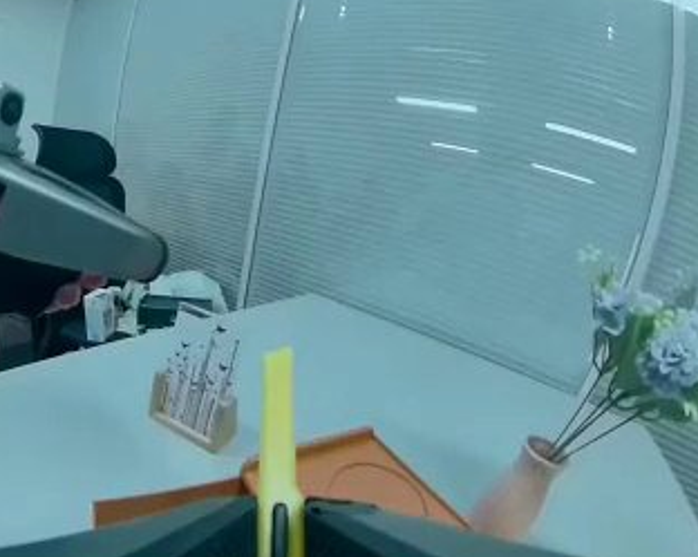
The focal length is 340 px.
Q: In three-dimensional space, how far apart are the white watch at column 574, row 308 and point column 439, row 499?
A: This image doesn't seem to have a white watch in it.
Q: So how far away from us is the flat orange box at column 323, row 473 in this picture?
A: 9.8 inches
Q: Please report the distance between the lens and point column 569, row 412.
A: 26.6 inches
